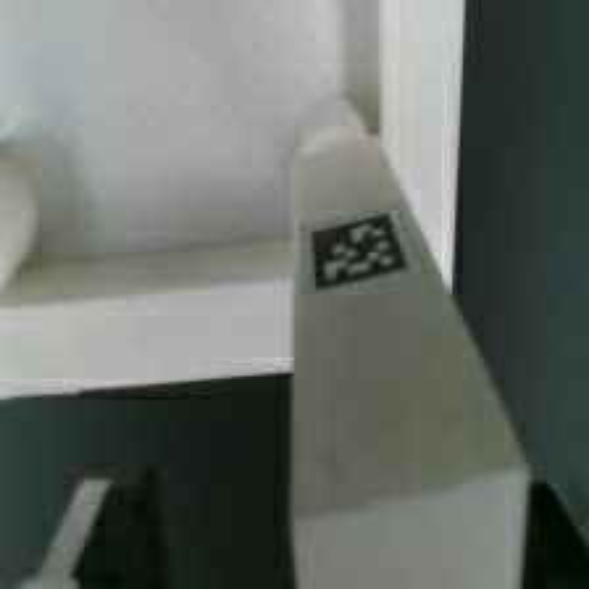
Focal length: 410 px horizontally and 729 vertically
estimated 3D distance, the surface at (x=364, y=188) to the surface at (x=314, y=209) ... 1.6cm
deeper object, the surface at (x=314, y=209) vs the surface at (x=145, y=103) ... the surface at (x=145, y=103)
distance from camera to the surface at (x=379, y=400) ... 7.0cm
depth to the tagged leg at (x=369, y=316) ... 8.5cm
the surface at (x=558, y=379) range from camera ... 21.6cm
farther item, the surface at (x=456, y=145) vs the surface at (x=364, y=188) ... the surface at (x=456, y=145)
